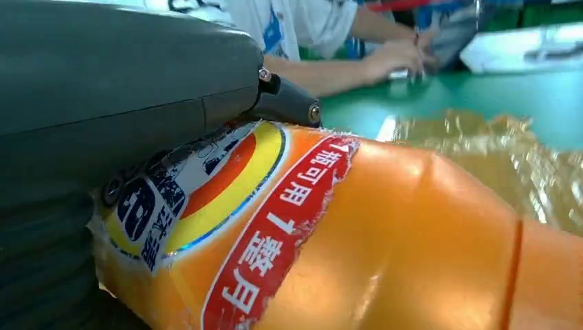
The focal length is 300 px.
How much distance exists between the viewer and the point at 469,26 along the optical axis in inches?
22.09

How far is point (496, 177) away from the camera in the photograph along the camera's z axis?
24.8cm

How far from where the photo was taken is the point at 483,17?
550 millimetres

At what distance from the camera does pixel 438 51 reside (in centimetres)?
59.1

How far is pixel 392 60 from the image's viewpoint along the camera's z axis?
22.30 inches
